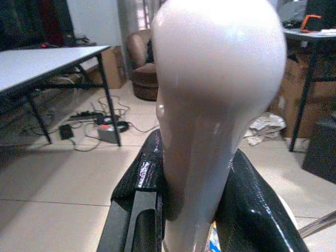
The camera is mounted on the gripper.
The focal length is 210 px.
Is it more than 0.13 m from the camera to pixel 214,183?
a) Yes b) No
b

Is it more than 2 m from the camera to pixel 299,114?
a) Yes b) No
b

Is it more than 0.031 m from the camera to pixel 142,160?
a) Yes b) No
a

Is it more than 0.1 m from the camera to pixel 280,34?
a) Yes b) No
b

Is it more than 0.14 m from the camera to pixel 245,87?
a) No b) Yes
a

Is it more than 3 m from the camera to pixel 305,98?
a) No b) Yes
a

